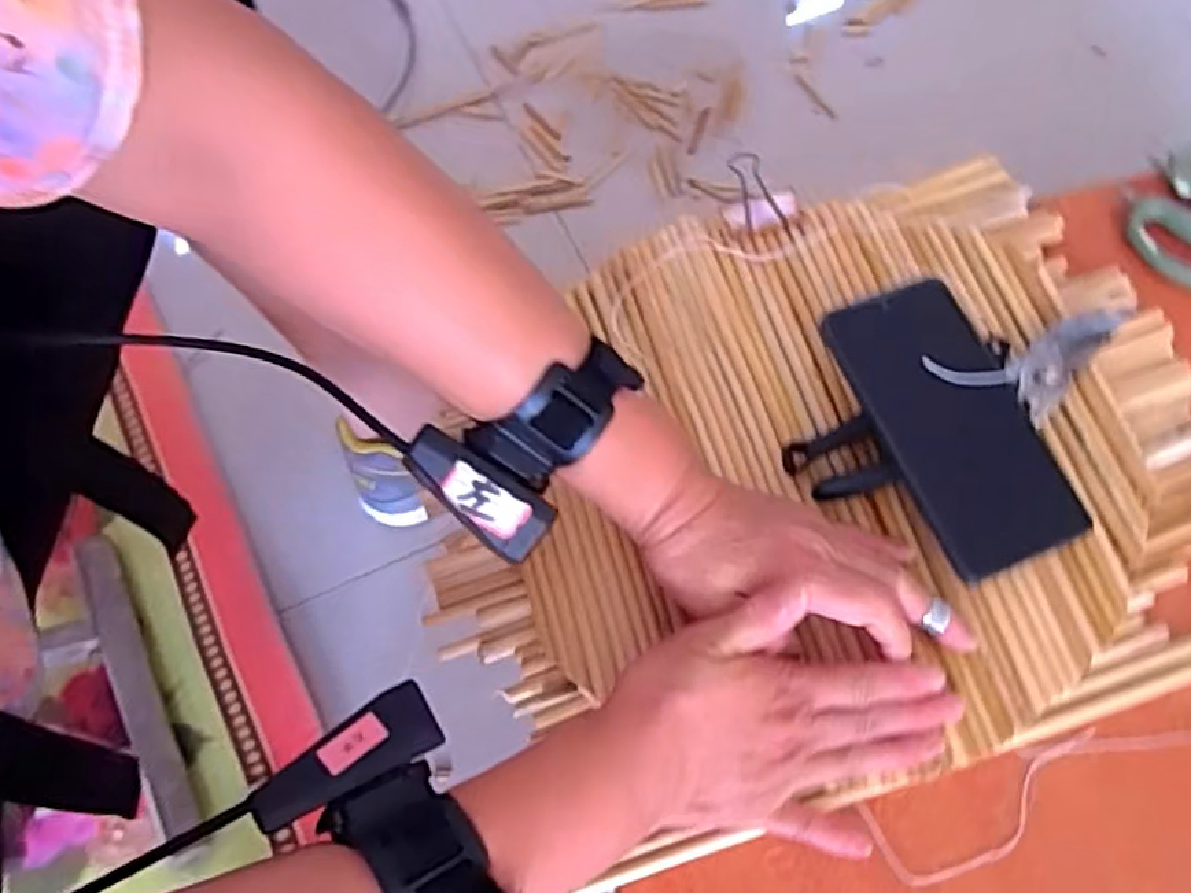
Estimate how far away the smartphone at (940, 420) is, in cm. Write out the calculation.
Edges: (872, 296), (1023, 563)
Physical size across the view ≈ 16.2 cm
Apparent size = sqrt((1023 - 872)^2 + (563 - 296)^2) = 307 px
Focal length ≈ 870 px
Distance = focal length * physical size / apparent size = 870 * 16.2 / 307 = 45.9 cm
